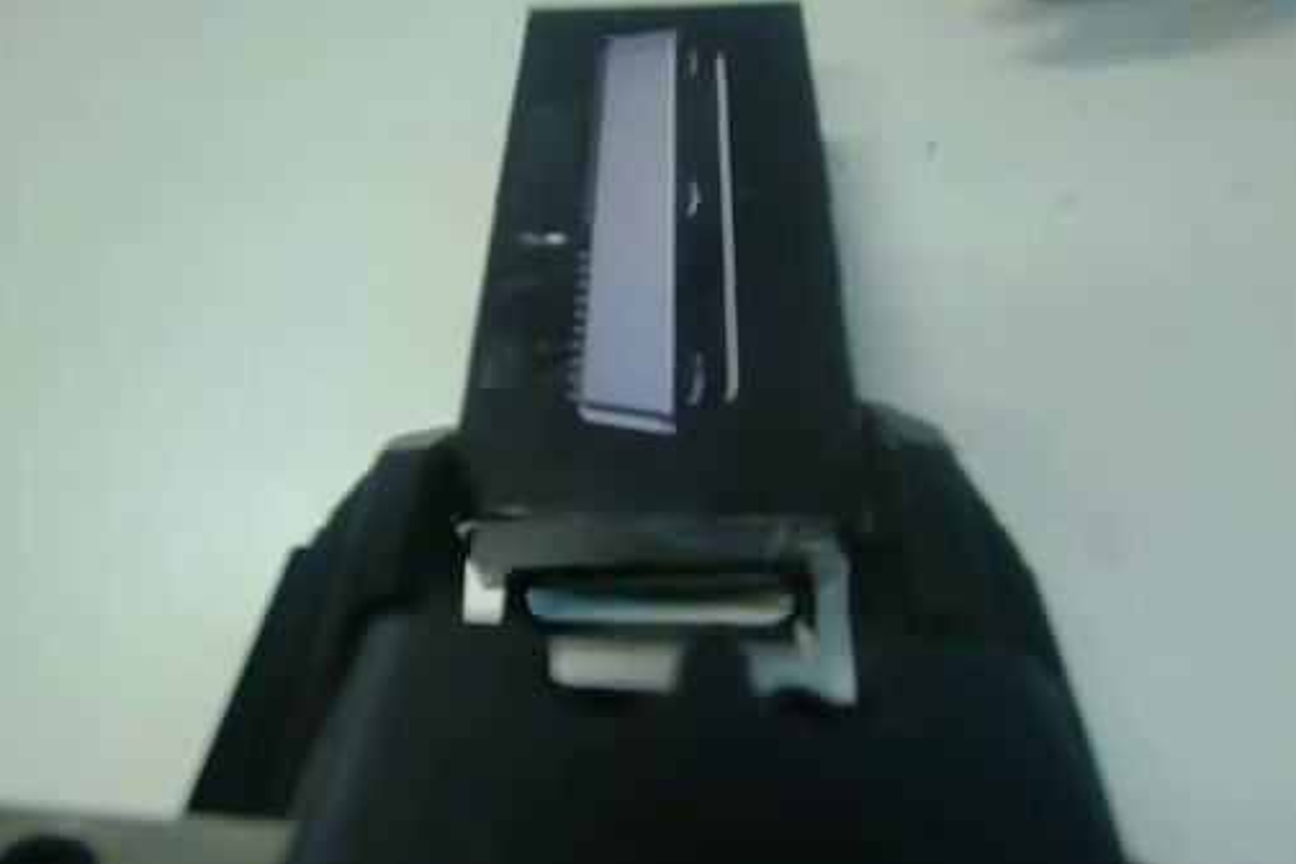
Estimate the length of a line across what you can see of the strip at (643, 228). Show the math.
Real span ≈ 1.4 cm
Opposite edges: (590, 227), (675, 230)
Span in pixels = sqrt((675 - 590)^2 + (230 - 227)^2) = 85 px
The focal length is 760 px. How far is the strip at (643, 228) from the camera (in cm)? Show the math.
Distance = focal length * real span / span in pixels = 760 * 1.4 / 85 = 12.5 cm
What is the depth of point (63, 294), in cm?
17.7
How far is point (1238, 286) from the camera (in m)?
0.16
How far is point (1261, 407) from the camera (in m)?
0.15
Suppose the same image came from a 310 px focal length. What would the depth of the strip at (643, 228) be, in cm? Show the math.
Distance = focal length * real span / span in pixels = 310 * 1.4 / 85 = 5.1 cm
